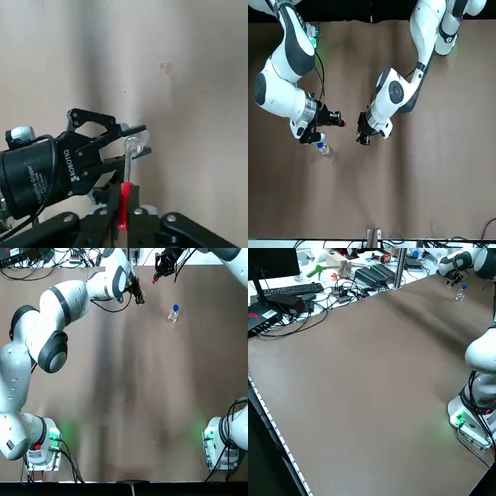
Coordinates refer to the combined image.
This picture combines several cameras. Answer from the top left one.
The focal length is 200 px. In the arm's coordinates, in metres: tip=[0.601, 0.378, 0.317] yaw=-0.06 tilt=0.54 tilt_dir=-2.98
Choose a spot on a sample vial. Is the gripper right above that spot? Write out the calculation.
Sample vial: at (135, 140)
Where the gripper would land: (210, 120)
Offset right in the image ≈ -0.040 m
Offset up in the image ≈ 0.016 m (as if seen from straight overhead; perspective puts the point's pixel below the landing spot)
Image right, in the arm's axes = (cos(yaw), sin(yaw)) = (cos(-0.06), sin(-0.06)) = (0.998, -0.060)
Image up, in the arm's axes = (-sin(yaw), cos(yaw)) = (0.060, 0.998)
Move = offset right × image right + offset up × image up = -0.040 × (0.998, -0.060) + 0.016 × (0.060, 0.998) = (-0.039, 0.018) m
Goal = tip + move = (0.601, 0.378) + (-0.039, 0.018) = (0.562, 0.396) m
Length of the move = √((-0.039)² + 0.018²) = 0.043 m
Lined up (within 0.02 m)? 0.043 ≥ 0.02, so no
